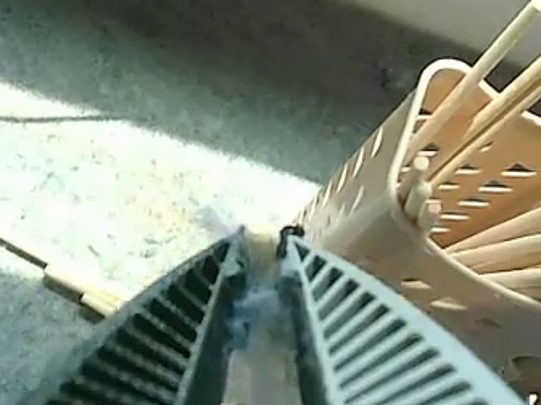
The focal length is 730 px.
[request] Which object lies further away from the lens, point column 293, row 50 or point column 355, row 317?
[reply] Farther: point column 293, row 50
[request] I want to know how far point column 520, row 49 is from the camera.
[reply] It's about 48.3cm away.
[request] camera-to-point column 147, row 114 minus camera-to-point column 340, row 238?
[reply] Depth difference is 12.7cm.
[request] How far apart, point to point, are point column 74, row 286 and point column 340, row 238?
[reply] They're about 13.6cm apart.
[request] Quick one: point column 74, row 286 or point column 511, row 151, which is farther out from the camera?
[reply] My answer is point column 74, row 286.
[request] Distance, point column 293, row 50 to point column 147, row 114?
[reply] It's about 10.7cm.
[request] How far apart, point to point, are point column 355, row 317 and point column 520, row 49?
[reply] Best guess: 42.4cm.
